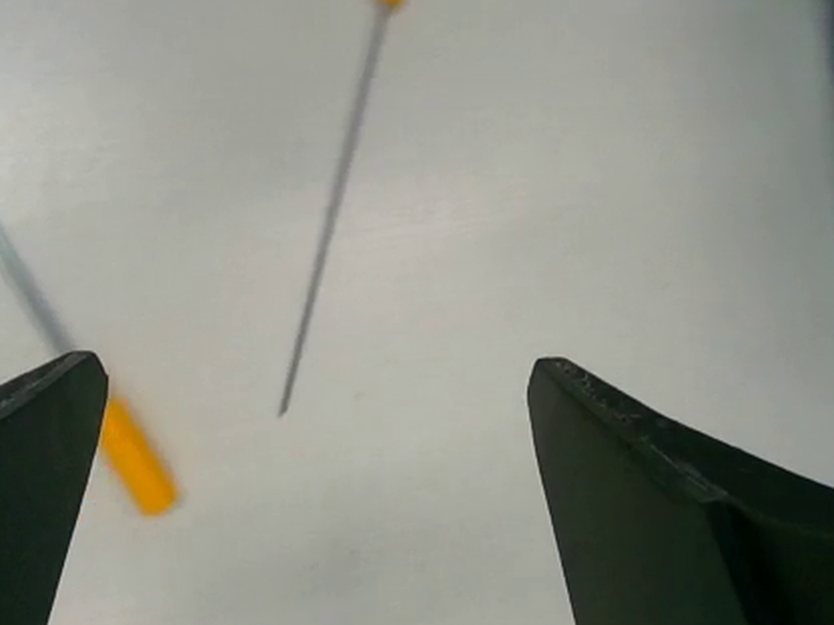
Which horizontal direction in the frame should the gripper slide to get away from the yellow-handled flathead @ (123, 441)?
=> right
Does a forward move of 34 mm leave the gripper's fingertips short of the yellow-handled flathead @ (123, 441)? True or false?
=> true
